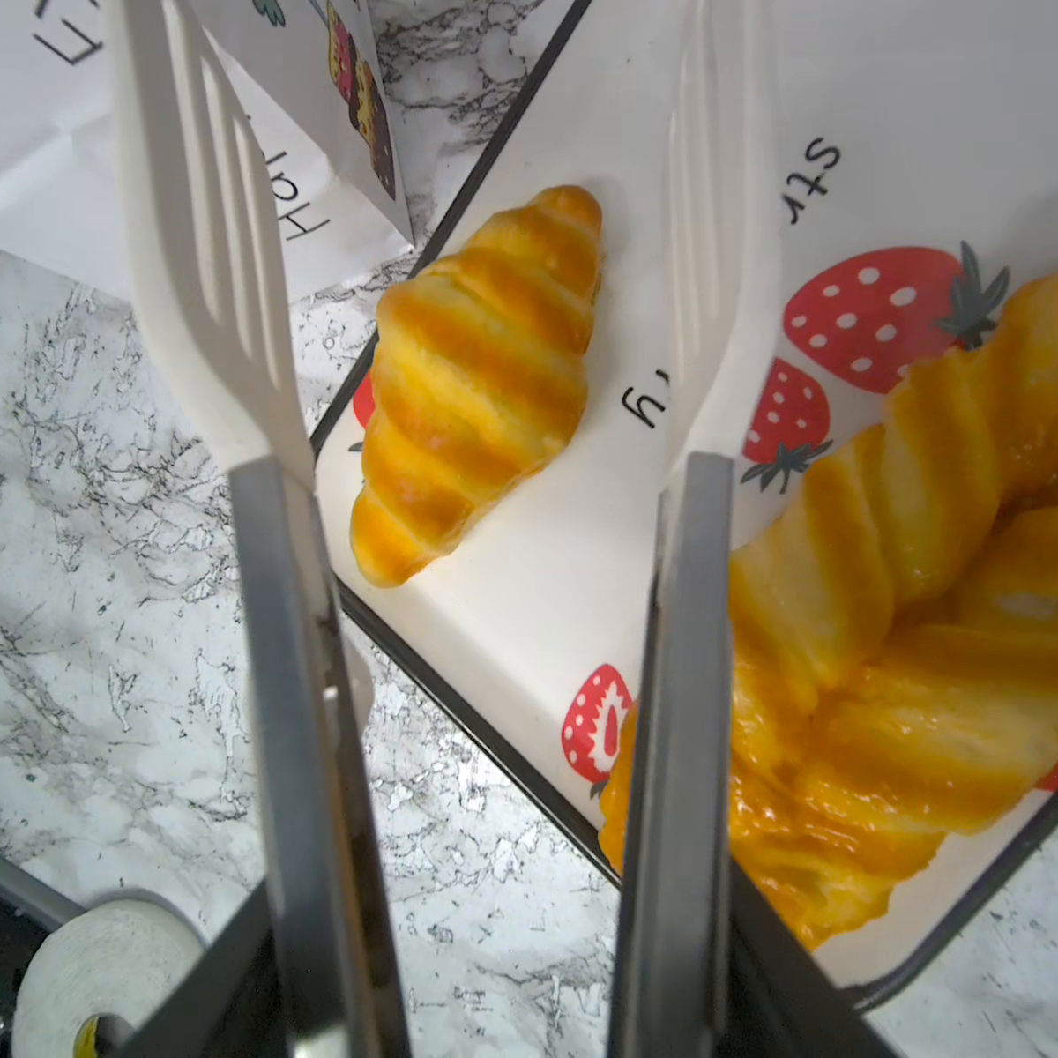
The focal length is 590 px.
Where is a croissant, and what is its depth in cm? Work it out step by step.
Position in the image: (480, 391)
Opposite edges: (371, 373), (585, 400)
Span in pixels = √((585 − 371)² + (400 − 373)²) = 216 px
True span ≈ 7.4 cm
Depth = focal length × true span / span in pixels = 590 × 7.4 / 216 = 20.2 cm
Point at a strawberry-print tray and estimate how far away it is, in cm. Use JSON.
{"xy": [987, 130], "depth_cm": 18.9}
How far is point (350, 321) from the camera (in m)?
0.263
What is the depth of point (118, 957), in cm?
27.2
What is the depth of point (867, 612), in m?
0.164
